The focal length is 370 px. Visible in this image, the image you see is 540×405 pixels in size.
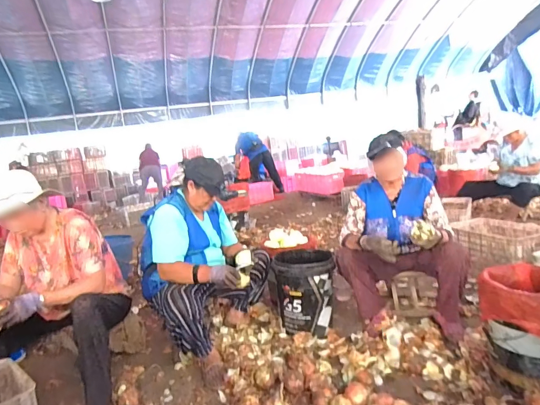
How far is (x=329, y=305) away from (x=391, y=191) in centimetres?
61.6

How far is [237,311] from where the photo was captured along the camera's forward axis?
1872 millimetres

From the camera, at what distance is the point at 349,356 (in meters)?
1.504

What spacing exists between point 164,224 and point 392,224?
1.062m

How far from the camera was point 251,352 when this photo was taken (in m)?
1.569

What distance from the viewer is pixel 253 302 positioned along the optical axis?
1888 mm

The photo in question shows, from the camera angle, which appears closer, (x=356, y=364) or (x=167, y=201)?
(x=356, y=364)

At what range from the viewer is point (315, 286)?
169.6 centimetres

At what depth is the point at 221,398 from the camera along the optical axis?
4.483 feet

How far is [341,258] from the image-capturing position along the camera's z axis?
1.692m

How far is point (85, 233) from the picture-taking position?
144.7 centimetres

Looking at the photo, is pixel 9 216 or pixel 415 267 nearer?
pixel 9 216

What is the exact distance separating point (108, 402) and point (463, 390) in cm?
126.8

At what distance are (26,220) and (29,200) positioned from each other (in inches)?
3.31

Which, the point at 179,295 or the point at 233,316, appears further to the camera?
the point at 233,316

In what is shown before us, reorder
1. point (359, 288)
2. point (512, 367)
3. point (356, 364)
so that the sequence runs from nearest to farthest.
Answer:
point (512, 367)
point (356, 364)
point (359, 288)

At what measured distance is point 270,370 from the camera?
1.447m

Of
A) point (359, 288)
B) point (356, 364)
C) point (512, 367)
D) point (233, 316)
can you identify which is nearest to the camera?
point (512, 367)

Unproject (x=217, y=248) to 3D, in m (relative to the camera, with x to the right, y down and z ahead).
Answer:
(-0.261, 0.225, 1.795)

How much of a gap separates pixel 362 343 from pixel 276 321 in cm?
43.1

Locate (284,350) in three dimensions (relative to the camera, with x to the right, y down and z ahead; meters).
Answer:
(0.062, 0.654, 1.624)

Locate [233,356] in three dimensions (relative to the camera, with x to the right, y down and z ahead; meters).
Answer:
(-0.156, 0.649, 1.543)

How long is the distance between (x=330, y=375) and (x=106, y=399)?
836 mm
